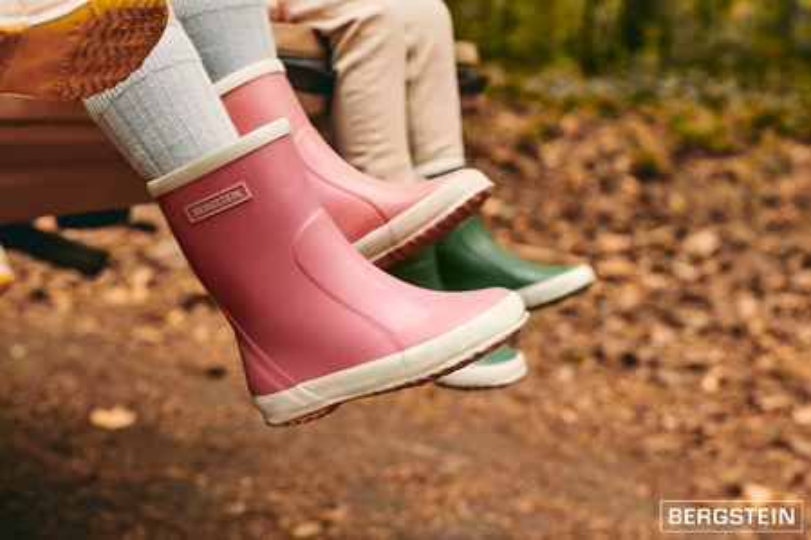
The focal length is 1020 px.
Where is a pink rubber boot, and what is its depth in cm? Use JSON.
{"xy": [315, 286], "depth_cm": 69.2}
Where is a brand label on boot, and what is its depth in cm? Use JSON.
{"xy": [217, 203], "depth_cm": 66.8}
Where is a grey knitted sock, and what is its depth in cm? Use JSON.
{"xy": [165, 109], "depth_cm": 64.9}
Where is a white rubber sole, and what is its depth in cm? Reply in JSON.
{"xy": [398, 365], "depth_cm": 67.0}
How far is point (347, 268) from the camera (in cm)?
69.9
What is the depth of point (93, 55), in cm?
53.8
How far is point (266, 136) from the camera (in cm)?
66.7
